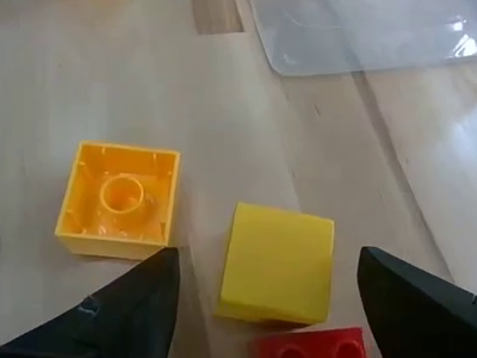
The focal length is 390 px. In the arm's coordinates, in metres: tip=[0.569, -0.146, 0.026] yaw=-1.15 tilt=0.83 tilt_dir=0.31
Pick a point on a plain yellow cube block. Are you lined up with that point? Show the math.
Plain yellow cube block: pixel (278, 263)
Where the gripper would land, going straight down: (279, 268)
Error right in the image ≈ -0.001 m
Error up in the image ≈ 0.001 m
Image right, in the arm's axes = (cos(yaw), sin(yaw)) = (cos(-1.15), sin(-1.15)) = (0.408, -0.913)
Image up, in the arm's axes = (-sin(yaw), cos(yaw)) = (0.913, 0.408)
Move = error right × image right + error up × image up = -0.001 × (0.408, -0.913) + 0.001 × (0.913, 0.408) = (0.001, 0.001) m
Goal = tip + move = (0.569, -0.146) + (0.001, 0.001) = (0.570, -0.145) m
Distance to move = √(0.001² + 0.001²) = 0.001 m
Lined up (within 0.02 m)? 0.001 < 0.02, so yes
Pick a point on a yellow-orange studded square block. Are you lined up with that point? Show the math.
Yellow-orange studded square block: pixel (115, 197)
Where the gripper would land, going straight down: (279, 268)
Error right in the image ≈ -0.049 m
Error up in the image ≈ 0.022 m
Image right, in the arm's axes = (cos(yaw), sin(yaw)) = (cos(-1.15), sin(-1.15)) = (0.408, -0.913)
Image up, in the arm's axes = (-sin(yaw), cos(yaw)) = (0.913, 0.408)
Move = error right × image right + error up × image up = -0.049 × (0.408, -0.913) + 0.022 × (0.913, 0.408) = (0.000, 0.054) m
Goal = tip + move = (0.569, -0.146) + (0.000, 0.054) = (0.569, -0.092) m
Distance to move = √(0.000² + 0.054²) = 0.054 m
Lined up (within 0.02 m)? 0.054 ≥ 0.02, so no
